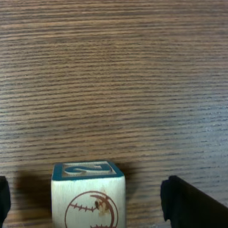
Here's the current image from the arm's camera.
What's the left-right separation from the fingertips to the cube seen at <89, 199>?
Right by 0.1 centimeters.
